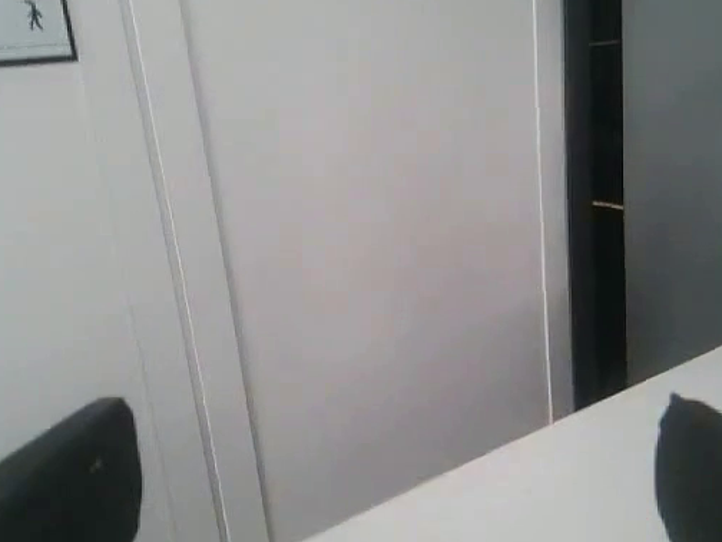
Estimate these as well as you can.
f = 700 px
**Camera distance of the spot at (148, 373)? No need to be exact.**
83 centimeters

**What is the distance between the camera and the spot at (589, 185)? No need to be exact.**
109 centimeters

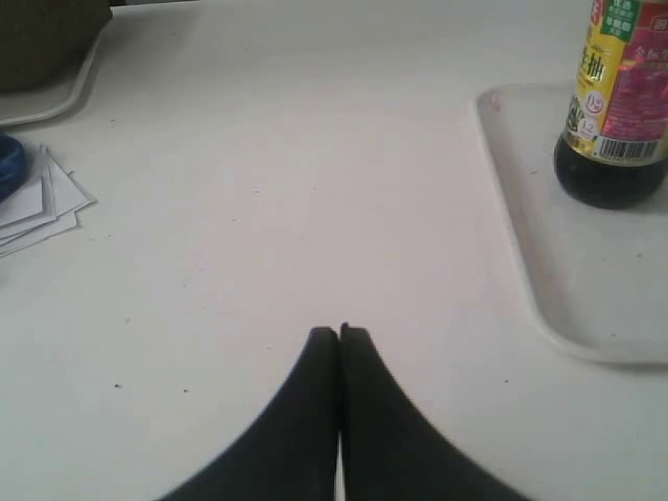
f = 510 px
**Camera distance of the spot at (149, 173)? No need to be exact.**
39 centimeters

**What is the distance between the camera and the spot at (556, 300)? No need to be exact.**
28 centimeters

